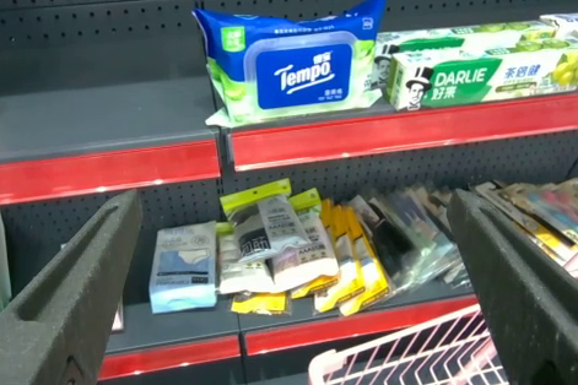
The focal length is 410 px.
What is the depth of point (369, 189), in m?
0.94
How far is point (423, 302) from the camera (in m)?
0.78
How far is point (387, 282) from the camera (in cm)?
75.1
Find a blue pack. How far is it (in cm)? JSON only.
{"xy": [289, 66], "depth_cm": 38.9}
